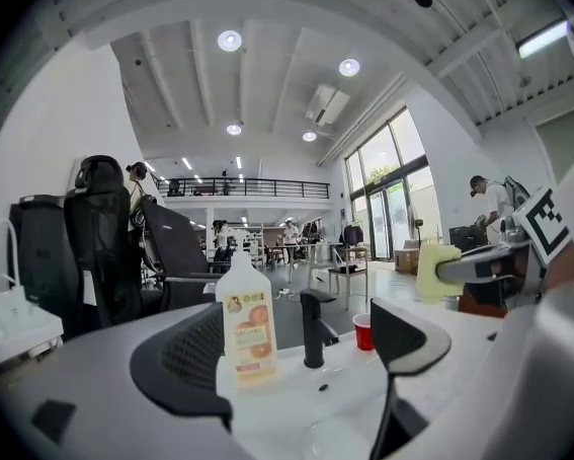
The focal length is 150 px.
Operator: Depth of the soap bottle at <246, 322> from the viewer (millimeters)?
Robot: Around 236 mm
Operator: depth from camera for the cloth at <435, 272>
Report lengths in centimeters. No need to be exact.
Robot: Around 16 cm
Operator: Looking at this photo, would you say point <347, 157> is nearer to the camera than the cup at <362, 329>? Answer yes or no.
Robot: No
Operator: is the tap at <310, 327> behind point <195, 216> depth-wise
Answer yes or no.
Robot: No
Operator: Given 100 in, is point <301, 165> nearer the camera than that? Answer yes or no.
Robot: No
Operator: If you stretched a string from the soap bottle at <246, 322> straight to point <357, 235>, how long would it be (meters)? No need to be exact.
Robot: Around 5.12 m
